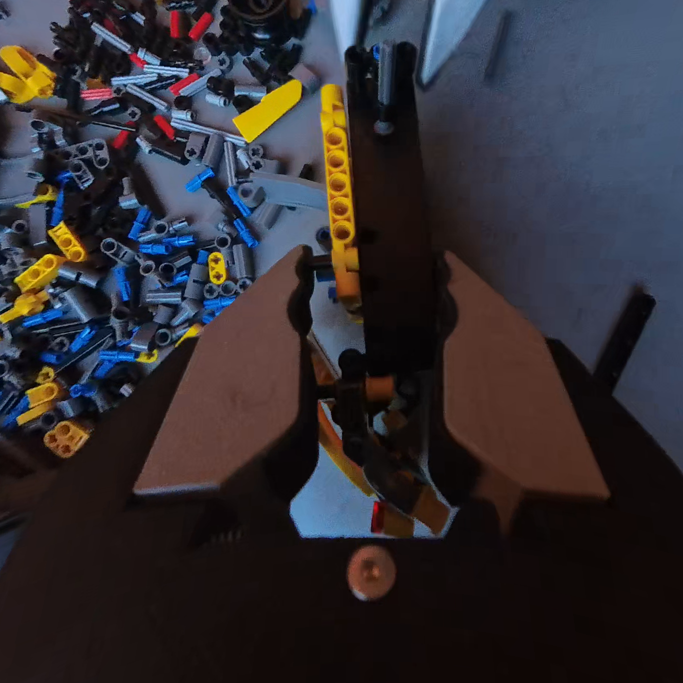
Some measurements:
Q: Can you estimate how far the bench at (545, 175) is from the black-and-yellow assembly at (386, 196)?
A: around 0.109 m
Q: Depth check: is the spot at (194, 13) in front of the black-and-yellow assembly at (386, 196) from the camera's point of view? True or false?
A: false
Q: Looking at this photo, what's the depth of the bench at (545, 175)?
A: around 0.185 m
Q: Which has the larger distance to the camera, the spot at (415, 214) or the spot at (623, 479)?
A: the spot at (415, 214)
